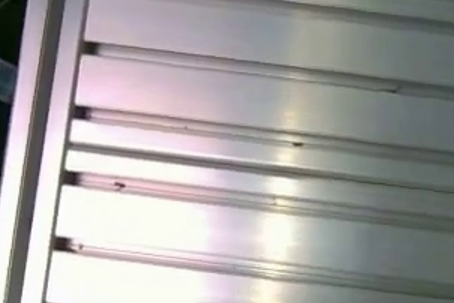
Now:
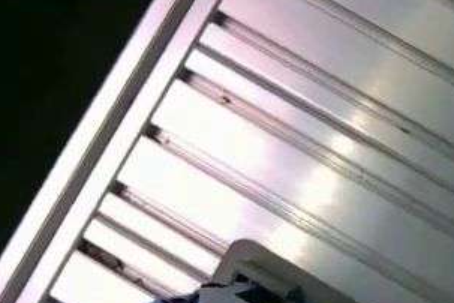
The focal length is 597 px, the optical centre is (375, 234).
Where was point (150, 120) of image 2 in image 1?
[55, 233]
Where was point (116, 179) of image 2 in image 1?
[46, 302]
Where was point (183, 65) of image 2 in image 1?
[64, 169]
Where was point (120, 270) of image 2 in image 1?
out of view
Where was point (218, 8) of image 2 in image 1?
[75, 103]
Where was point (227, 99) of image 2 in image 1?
[120, 185]
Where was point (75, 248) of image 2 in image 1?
out of view
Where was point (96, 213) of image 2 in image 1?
out of view
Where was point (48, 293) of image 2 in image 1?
out of view
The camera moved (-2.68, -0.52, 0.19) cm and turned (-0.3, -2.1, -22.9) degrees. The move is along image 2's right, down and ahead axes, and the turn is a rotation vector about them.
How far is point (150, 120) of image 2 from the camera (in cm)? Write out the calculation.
Match in image 1: (55, 233)
Lens distortion: small
Without the rotation = (55, 233) rotated by (0.3, 2.1, 22.9) degrees = (108, 112)
Parallax in x = 108 − 150 = -42 px
Pixels from centre = 108 − 375 = -267 px
Depth = (focal length × move right − pixels from centre × move ahead) / parallax = (597 × (-2.68) − (-267) × 0.19) / (-42) = (-1599.96 − (-50.73)) / (-42) = -1549.23 / (-42) = 36.9 cm
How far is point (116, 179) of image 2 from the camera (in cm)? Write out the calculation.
Match in image 1: (46, 302)
Lens distortion: small
Without the rotation = (46, 302) rotated by (0.3, 2.1, 22.9) degrees = (74, 171)
Parallax in x = 74 − 116 = -42 px
Pixels from centre = 74 − 375 = -301 px
Depth = (focal length × move right − pixels from centre × move ahead) / parallax = (597 × (-2.68) − (-301) × 0.19) / (-42) = (-1599.96 − (-57.19)) / (-42) = -1542.77 / (-42) = 36.7 cm
